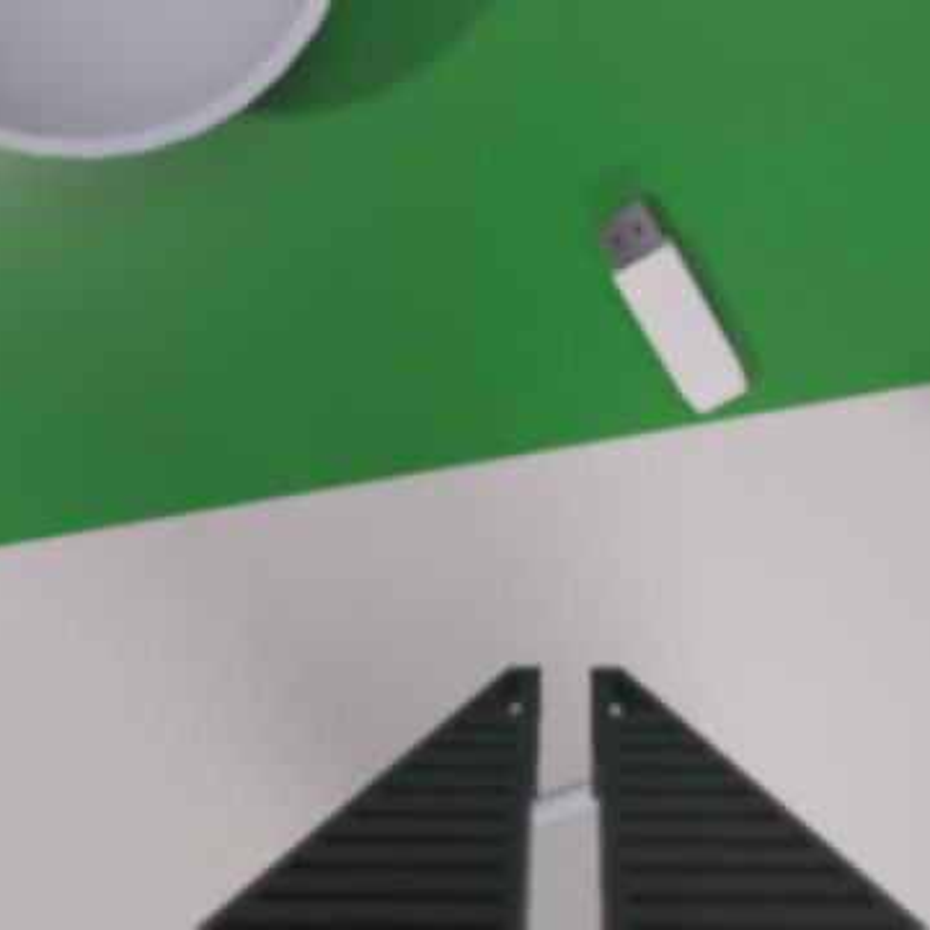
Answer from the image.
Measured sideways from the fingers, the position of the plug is 0.9 inches to the right.
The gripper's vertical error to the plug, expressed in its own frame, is 0.6 inches up.
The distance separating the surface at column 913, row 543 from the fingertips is 6.1 inches.
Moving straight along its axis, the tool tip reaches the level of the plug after 4.3 inches.
